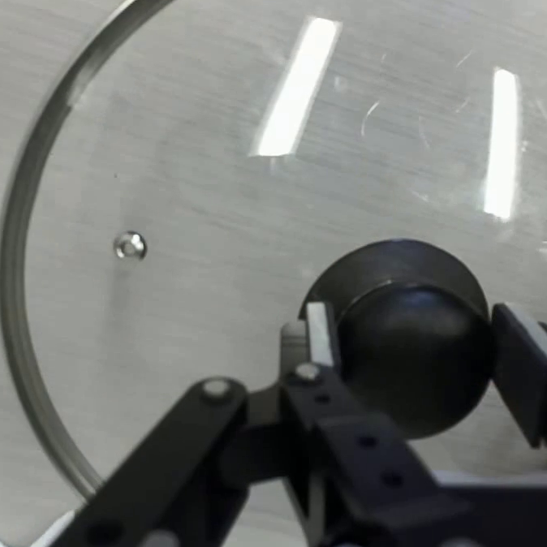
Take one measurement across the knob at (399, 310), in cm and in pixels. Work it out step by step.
True size: about 5.6 cm
Edges: (368, 244), (454, 425)
Size in pixels = sqrt((454 - 368)^2 + (425 - 244)^2) = 200 px
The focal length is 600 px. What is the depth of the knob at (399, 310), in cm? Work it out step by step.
Depth = focal length * true size / size in pixels = 600 * 5.6 / 200 = 16.8 cm
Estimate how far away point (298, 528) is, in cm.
39.1
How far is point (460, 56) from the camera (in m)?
0.30
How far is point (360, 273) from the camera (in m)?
0.17
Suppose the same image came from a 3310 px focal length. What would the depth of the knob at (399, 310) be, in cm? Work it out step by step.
Depth = focal length * true size / size in pixels = 3310 * 5.6 / 200 = 92.7 cm
